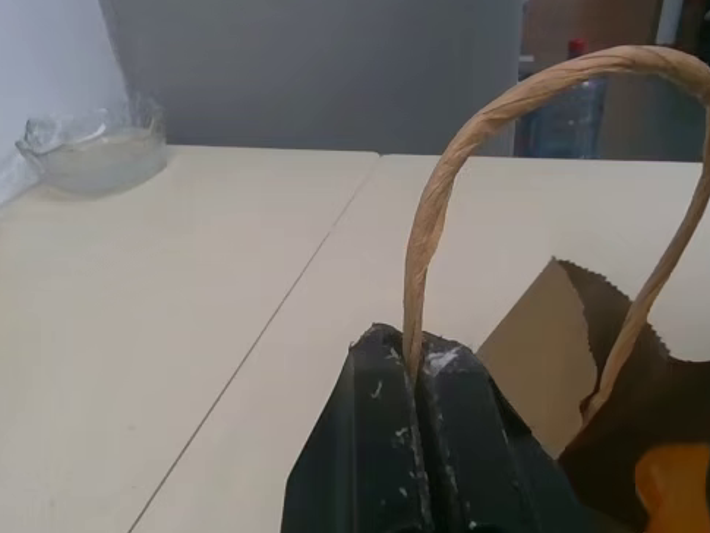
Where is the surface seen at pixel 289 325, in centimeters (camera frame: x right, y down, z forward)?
(-4.8, 4.4, 42.5)

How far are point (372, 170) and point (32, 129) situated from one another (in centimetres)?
41.4

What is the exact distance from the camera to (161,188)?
0.67 metres

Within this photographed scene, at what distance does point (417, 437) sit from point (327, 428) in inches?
0.46

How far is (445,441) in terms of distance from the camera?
64 mm

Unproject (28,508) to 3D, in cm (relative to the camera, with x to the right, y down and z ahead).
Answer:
(-17.8, 13.2, 30.7)

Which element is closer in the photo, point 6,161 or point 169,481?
point 169,481

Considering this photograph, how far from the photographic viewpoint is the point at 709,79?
0.08 m

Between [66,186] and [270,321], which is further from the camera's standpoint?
[66,186]

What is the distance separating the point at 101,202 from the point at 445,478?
66.9 centimetres

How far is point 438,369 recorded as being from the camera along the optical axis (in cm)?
7.5

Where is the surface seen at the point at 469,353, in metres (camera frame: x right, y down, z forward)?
(0.016, 0.012, 0.079)

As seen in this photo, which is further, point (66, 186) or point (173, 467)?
point (66, 186)

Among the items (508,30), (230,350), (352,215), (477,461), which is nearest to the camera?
(477,461)

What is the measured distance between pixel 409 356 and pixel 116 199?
0.65m

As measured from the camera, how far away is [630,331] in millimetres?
124

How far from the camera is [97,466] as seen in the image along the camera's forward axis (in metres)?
0.33

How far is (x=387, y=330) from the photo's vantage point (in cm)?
8.7

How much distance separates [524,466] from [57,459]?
13.68 inches

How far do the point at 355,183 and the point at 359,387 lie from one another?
0.55m

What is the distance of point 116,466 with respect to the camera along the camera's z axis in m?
0.33

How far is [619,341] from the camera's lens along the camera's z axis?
0.408 ft

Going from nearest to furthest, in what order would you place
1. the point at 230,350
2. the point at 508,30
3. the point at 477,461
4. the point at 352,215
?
the point at 477,461 → the point at 230,350 → the point at 352,215 → the point at 508,30
